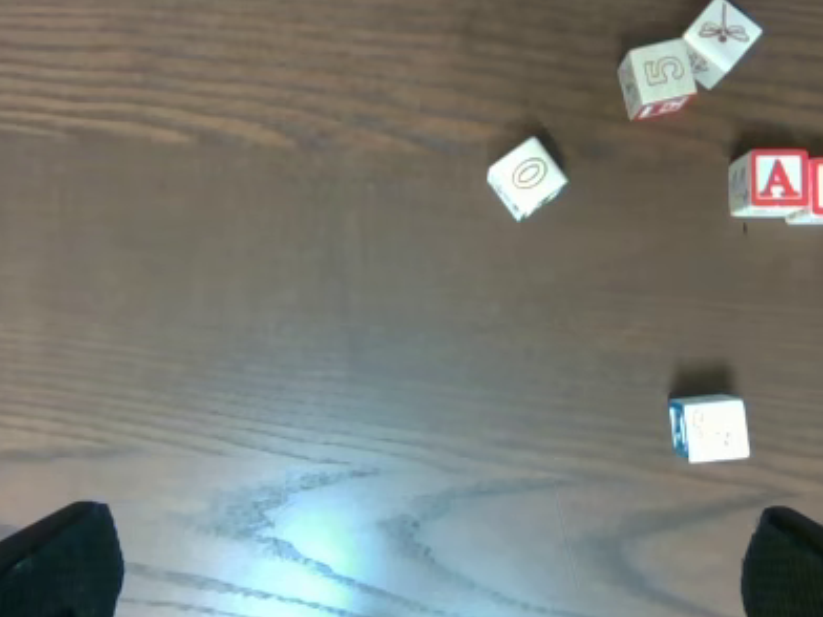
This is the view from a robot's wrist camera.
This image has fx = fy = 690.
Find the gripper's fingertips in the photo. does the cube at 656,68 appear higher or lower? higher
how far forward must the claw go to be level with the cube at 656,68 30.1 centimetres
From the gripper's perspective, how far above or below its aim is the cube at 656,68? 2.4 centimetres up
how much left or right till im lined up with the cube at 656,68 12.1 centimetres right
